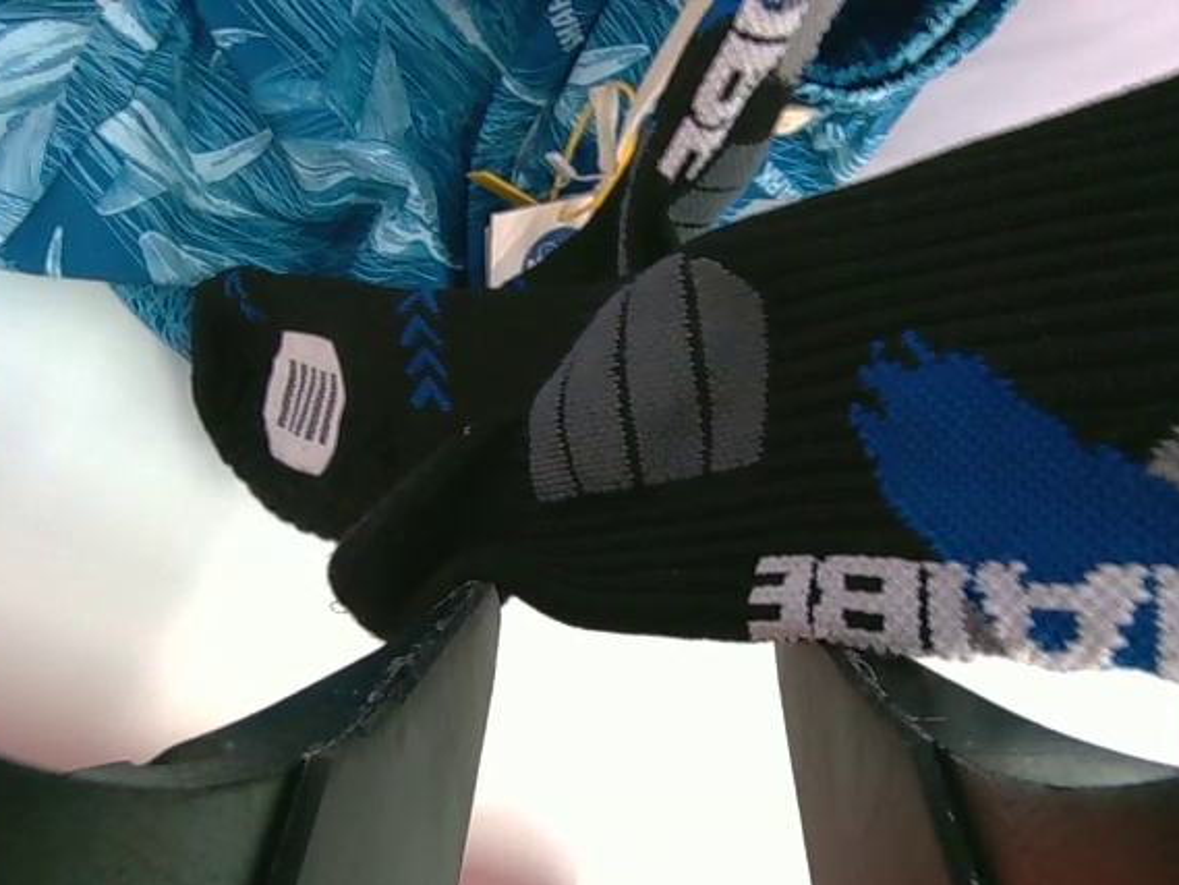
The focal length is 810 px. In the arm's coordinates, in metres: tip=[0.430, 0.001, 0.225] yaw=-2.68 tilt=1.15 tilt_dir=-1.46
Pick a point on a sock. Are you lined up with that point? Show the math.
Sock: pixel (960, 405)
Where the gripper would land if lowered vertically: (633, 600)
Offset right in the image ≈ -0.007 m (as if seen from straight overhead; perspective puts the point's pixel right of the landing spot)
Offset up in the image ≈ 0.019 m
Image right, in the arm's axes = (cos(yaw), sin(yaw)) = (cos(-2.68), sin(-2.68)) = (-0.895, -0.445)
Image up, in the arm's axes = (-sin(yaw), cos(yaw)) = (0.445, -0.895)
Move = offset right * image right + offset up * image up = -0.007 * (-0.895, -0.445) + 0.019 * (0.445, -0.895) = (0.015, -0.014) m
New position = tip + move = (0.430, 0.001) + (0.015, -0.014) = (0.445, -0.013) m
Distance to move = sqrt(0.015^2 + (-0.014)^2) = 0.021 m
Lined up (within 0.02 m)? 0.021 >= 0.02, so no
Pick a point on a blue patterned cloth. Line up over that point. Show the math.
Blue patterned cloth: pixel (164, 144)
Where the gripper would land if lowered vertically: (633, 600)
Offset right in the image ≈ -0.070 m
Offset up in the image ≈ 0.133 m
Image right, in the arm's axes = (cos(yaw), sin(yaw)) = (cos(-2.68), sin(-2.68)) = (-0.895, -0.445)
Image up, in the arm's axes = (-sin(yaw), cos(yaw)) = (0.445, -0.895)
Move = offset right * image right + offset up * image up = -0.070 * (-0.895, -0.445) + 0.133 * (0.445, -0.895) = (0.122, -0.088) m
New position = tip + move = (0.430, 0.001) + (0.122, -0.088) = (0.552, -0.087) m
Distance to move = sqrt(0.122^2 + (-0.088)^2) = 0.150 m
Lined up to begin with (within 0.02 m)? 0.150 >= 0.02, so no
